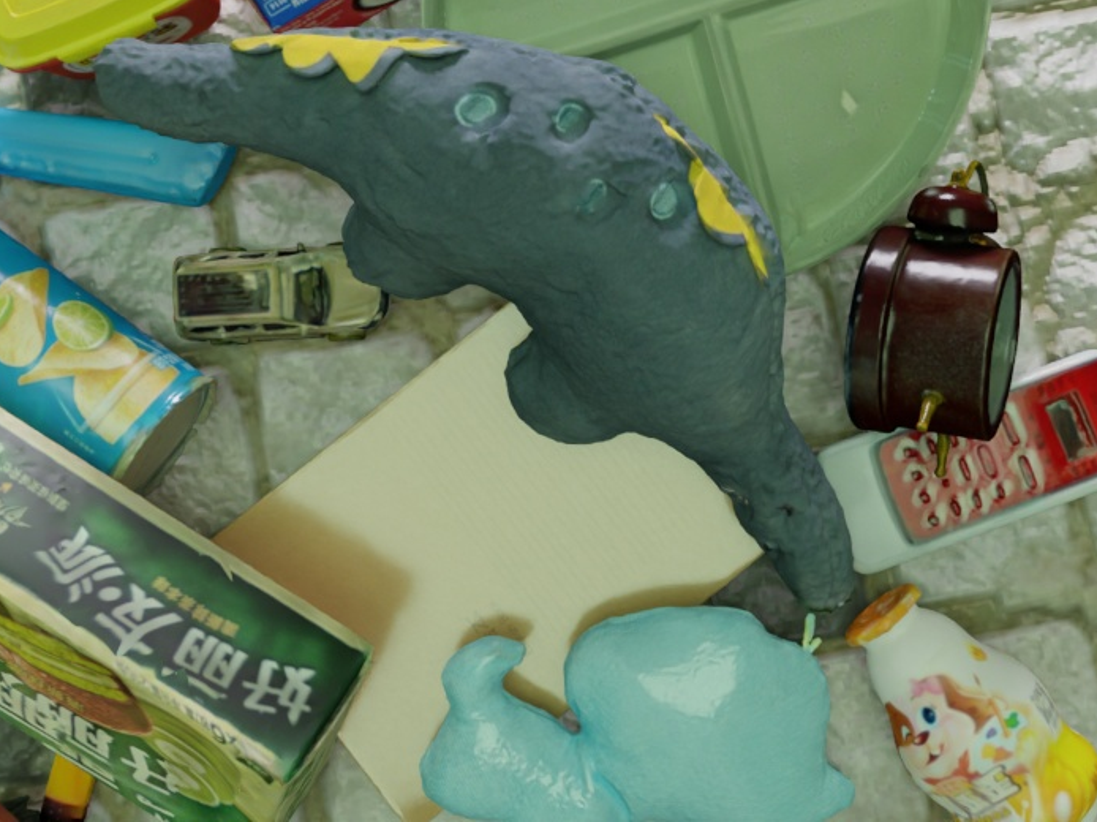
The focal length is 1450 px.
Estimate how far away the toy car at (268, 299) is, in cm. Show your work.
Endpoints: (173, 303), (388, 297)
Real size ≈ 9.0 cm
Apparent size = √((388 − 173)² + (303 − 297)²) = 215 px
Depth = focal length × real size ÷ apparent size = 1450 × 9.0 ÷ 215 = 60.7 cm
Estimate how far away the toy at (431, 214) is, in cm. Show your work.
Endpoints: (119, 41), (852, 596)
Real size ≈ 34.2 cm
Apparent size = √((852 − 119)² + (596 − 41)²) = 919 px
Depth = focal length × real size ÷ apparent size = 1450 × 34.2 ÷ 919 = 54.0 cm
